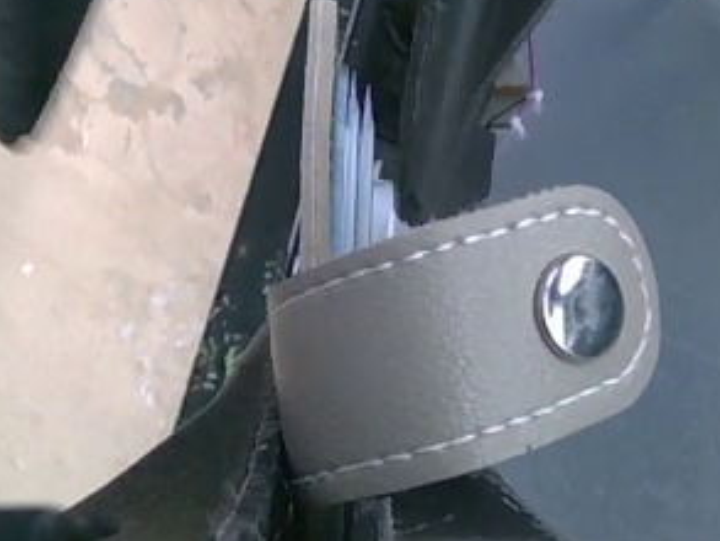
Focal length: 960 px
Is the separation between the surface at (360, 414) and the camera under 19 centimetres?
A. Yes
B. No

A

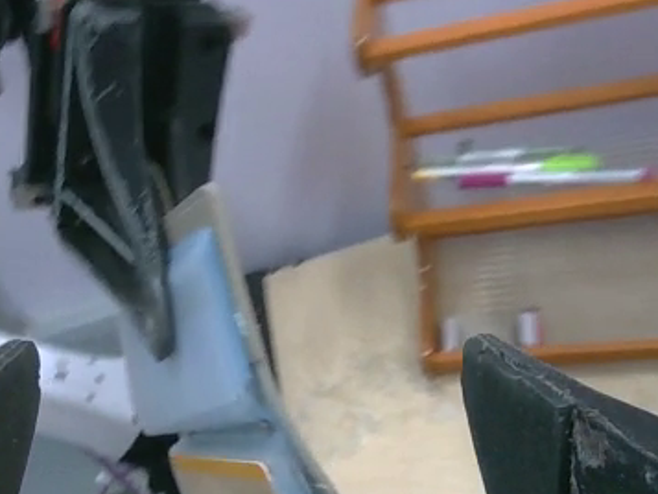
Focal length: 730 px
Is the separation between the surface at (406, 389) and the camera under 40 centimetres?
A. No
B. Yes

A

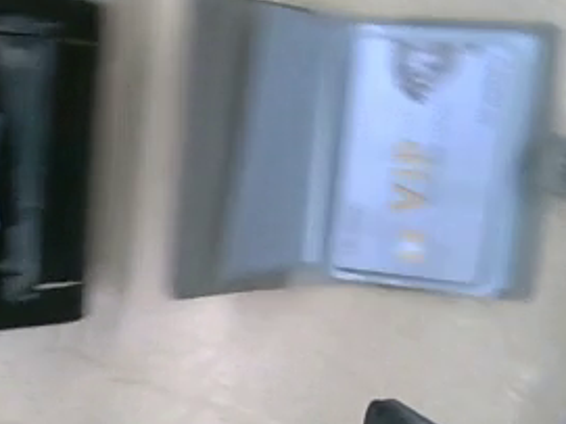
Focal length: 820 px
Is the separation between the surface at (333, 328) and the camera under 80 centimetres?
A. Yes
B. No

A

